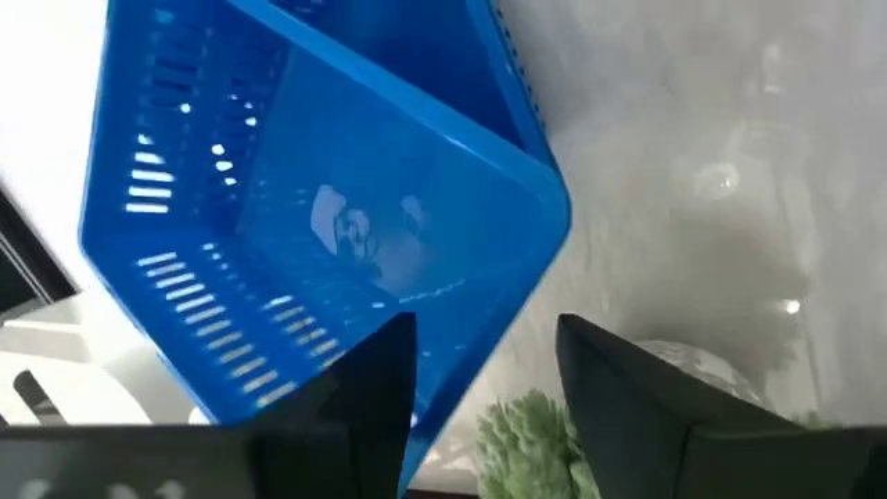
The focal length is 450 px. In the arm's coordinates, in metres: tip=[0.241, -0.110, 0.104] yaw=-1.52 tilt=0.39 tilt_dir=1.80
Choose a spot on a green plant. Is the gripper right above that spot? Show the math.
Green plant: at (534, 444)
Where the gripper would land: (564, 199)
Error right in the picture ≈ 0.009 m, ignoring height (the point only appears left of the landing spot because of the viewpoint)
Error up in the picture ≈ -0.061 m
Picture right, in the arm's axes = (cos(yaw), sin(yaw)) = (cos(-1.52), sin(-1.52)) = (0.051, -0.999)
Picture up, in the arm's axes = (-sin(yaw), cos(yaw)) = (0.999, 0.051)
Move = error right * picture right + error up * picture up = 0.009 * (0.051, -0.999) + (-0.061) * (0.999, 0.051) = (-0.060, -0.012) m
New position = tip + move = (0.241, -0.110) + (-0.060, -0.012) = (0.181, -0.122) m
Length of the move = sqrt((-0.060)^2 + (-0.012)^2) = 0.061 m
Lined up (within 0.02 m)? 0.061 >= 0.02, so no
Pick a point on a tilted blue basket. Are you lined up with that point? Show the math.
Tilted blue basket: at (306, 208)
Where the gripper would land: (564, 199)
Error right in the picture ≈ -0.139 m
Error up in the picture ≈ -0.017 m
Picture right, in the arm's axes = (cos(yaw), sin(yaw)) = (cos(-1.52), sin(-1.52)) = (0.051, -0.999)
Picture up, in the arm's axes = (-sin(yaw), cos(yaw)) = (0.999, 0.051)
Move = error right * picture right + error up * picture up = -0.139 * (0.051, -0.999) + (-0.017) * (0.999, 0.051) = (-0.024, 0.138) m
New position = tip + move = (0.241, -0.110) + (-0.024, 0.138) = (0.217, 0.028) m
Length of the move = sqrt((-0.024)^2 + 0.138^2) = 0.140 m
Lined up (within 0.02 m)? 0.140 >= 0.02, so no
